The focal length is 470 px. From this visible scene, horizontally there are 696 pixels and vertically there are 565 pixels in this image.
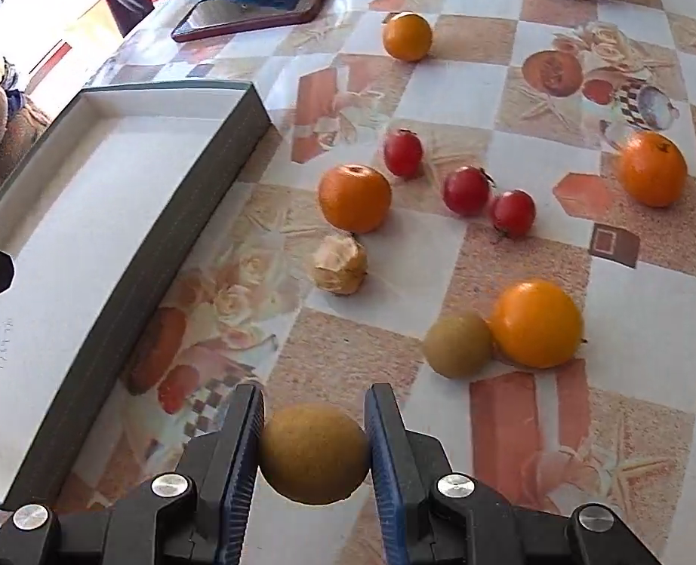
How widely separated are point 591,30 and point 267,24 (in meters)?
0.27

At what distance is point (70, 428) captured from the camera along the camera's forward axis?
7.81 inches

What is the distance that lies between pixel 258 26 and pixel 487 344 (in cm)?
34.8

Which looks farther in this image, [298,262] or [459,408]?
[298,262]

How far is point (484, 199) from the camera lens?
0.21m

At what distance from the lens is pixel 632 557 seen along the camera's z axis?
5.5cm

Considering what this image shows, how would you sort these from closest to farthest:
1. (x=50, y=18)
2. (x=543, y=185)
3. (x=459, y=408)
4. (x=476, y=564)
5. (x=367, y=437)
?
1. (x=476, y=564)
2. (x=367, y=437)
3. (x=459, y=408)
4. (x=543, y=185)
5. (x=50, y=18)

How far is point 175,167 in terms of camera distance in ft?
0.97

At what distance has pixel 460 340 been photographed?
17.2cm

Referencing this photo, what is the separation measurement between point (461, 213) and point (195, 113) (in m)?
0.21

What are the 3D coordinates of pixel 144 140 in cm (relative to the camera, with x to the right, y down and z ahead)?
(-15.6, -11.0, 32.4)

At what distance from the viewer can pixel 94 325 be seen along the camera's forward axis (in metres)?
0.20

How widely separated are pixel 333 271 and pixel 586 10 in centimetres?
29.8

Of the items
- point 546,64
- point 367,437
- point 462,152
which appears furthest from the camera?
point 546,64

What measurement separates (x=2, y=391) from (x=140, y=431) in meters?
0.12

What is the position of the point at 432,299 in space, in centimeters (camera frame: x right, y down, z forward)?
(3.8, 0.7, 20.7)

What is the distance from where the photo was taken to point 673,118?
22.0cm

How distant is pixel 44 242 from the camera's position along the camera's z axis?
29.8 centimetres

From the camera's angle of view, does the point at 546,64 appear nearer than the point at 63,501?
No

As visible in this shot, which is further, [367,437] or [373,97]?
[373,97]

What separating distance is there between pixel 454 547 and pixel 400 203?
19.0 cm

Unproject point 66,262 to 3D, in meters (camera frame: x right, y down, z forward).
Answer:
(-0.194, -0.013, 0.279)

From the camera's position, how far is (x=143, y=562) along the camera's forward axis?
55 mm
